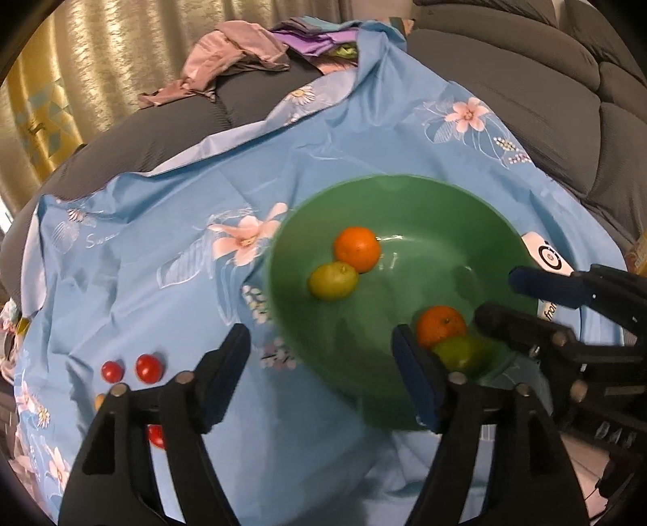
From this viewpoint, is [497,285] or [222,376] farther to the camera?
[497,285]

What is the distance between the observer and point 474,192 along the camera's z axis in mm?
335

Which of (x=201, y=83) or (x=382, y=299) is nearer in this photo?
(x=382, y=299)

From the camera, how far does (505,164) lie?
0.371 meters

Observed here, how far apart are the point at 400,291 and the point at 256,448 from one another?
19.2cm

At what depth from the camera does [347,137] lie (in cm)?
47.0

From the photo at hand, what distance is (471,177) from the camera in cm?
36.5

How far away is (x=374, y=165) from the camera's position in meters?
0.392

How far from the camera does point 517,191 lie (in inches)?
12.14

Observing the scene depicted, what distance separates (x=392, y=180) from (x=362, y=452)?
0.772ft

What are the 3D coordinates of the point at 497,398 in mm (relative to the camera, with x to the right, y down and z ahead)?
(59, 46, 60)

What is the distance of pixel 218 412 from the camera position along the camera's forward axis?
0.223 ft

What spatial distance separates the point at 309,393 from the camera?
0.154m

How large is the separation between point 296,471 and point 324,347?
0.105 metres

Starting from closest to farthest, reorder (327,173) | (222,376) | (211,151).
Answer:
(222,376), (327,173), (211,151)

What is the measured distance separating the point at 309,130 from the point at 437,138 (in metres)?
0.285

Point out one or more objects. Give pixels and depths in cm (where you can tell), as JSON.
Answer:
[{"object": "blue floral cloth", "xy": [161, 251], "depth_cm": 30.7}, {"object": "grey sofa", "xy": [526, 94]}, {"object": "green bowl", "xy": [436, 202], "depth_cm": 22.6}]

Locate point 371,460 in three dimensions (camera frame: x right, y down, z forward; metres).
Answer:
(0.030, 0.125, 0.121)
